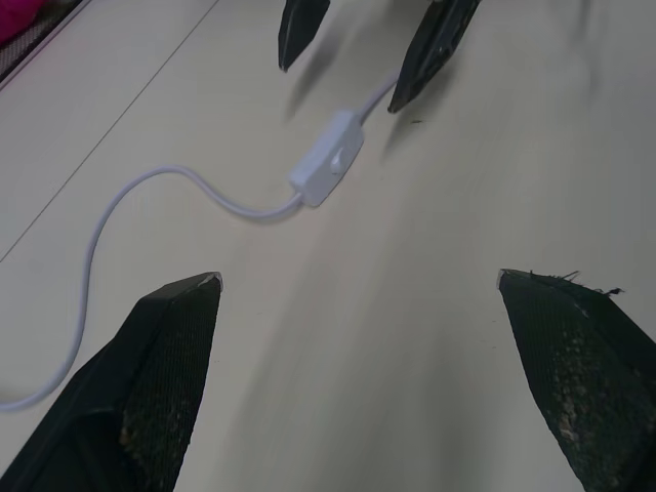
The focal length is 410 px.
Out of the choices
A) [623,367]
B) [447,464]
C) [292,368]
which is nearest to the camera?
[623,367]

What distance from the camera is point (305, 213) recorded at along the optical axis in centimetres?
24.0

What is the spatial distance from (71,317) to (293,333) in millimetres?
150

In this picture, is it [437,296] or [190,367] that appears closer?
[190,367]

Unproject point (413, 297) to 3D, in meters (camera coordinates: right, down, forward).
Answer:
(0.042, 0.025, 0.199)

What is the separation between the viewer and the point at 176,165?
28.9 centimetres

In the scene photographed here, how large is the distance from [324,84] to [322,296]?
160 millimetres

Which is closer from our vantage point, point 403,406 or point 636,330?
point 636,330

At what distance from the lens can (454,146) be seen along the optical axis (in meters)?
0.235

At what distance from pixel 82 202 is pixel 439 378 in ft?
0.930

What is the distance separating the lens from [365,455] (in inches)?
6.79

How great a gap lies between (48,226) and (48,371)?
0.402ft

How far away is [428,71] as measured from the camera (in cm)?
18.1

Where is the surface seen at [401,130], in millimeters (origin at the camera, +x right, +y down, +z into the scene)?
(45, -72, 249)

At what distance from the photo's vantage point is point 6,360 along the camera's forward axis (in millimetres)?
249

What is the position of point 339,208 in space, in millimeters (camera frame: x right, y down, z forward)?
(7, -23, 236)

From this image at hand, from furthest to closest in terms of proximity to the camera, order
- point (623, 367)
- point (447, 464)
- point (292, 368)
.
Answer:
point (292, 368) → point (447, 464) → point (623, 367)

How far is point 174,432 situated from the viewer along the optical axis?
7.2 centimetres

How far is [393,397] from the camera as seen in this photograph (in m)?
0.181

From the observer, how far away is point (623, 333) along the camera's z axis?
6.5cm

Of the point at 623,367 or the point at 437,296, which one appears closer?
the point at 623,367

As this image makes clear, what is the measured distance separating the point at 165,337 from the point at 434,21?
0.554 feet

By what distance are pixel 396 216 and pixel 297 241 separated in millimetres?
57
